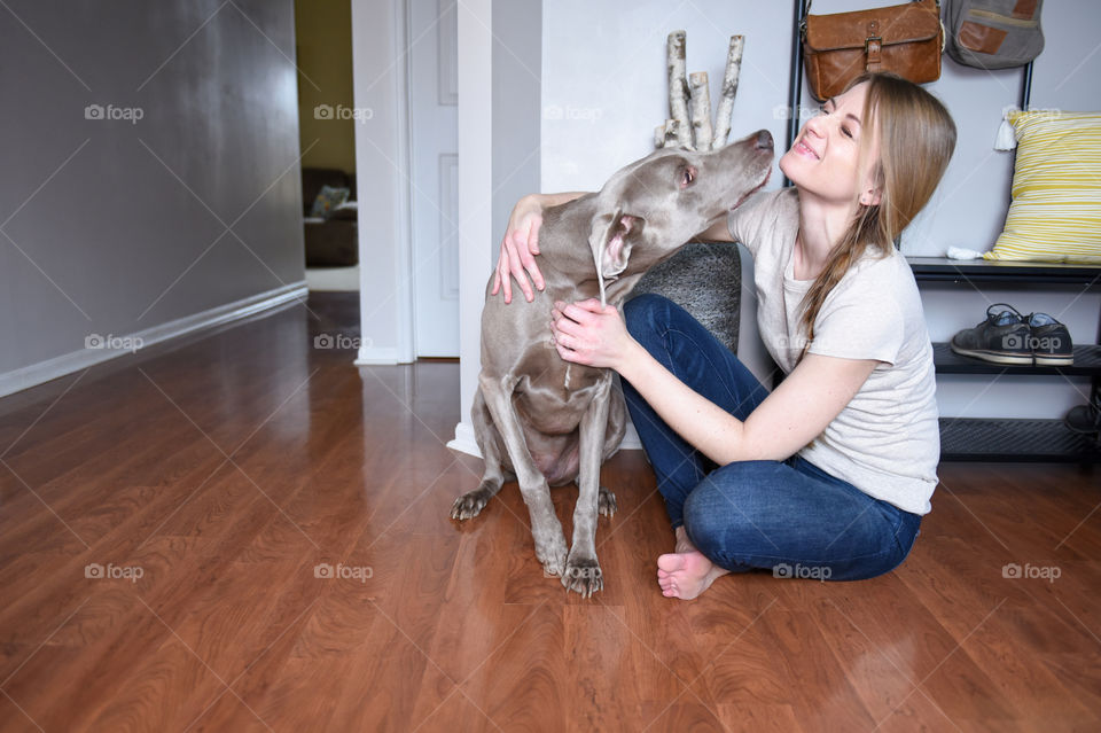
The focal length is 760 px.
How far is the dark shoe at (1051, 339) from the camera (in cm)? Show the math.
Opposite edges: (1044, 313), (1044, 365)
Physical size across the view ≈ 16.6 cm
Apparent size = 365 − 313 = 52 px
Distance = focal length × physical size / apparent size = 760 × 16.6 / 52 = 242.6 cm
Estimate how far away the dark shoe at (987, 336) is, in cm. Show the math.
Opposite edges: (950, 341), (1030, 341)
Physical size across the view ≈ 25.8 cm
Apparent size = 1030 − 950 = 80 px
Distance = focal length × physical size / apparent size = 760 × 25.8 / 80 = 245.1 cm
